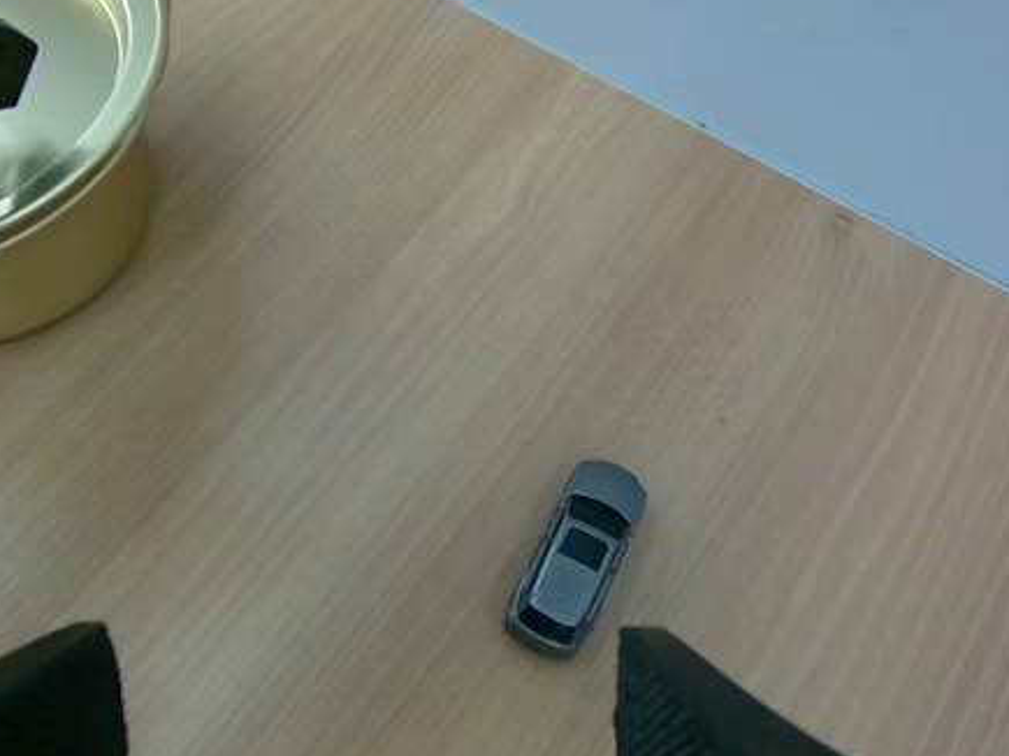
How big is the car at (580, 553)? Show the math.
Physical size ≈ 6.7 cm
Edges: (533, 650), (623, 466)
Size in the image = sqrt((623 - 533)^2 + (650 - 466)^2) = 205 px
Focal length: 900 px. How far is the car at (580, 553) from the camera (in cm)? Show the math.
Distance = focal length * physical size / size in the image = 900 * 6.7 / 205 = 29.4 cm
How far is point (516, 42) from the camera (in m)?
0.406
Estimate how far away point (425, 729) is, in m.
0.273
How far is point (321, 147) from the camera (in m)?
0.375
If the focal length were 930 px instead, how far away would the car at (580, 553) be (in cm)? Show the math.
Distance = focal length * physical size / size in the image = 930 * 6.7 / 205 = 30.4 cm
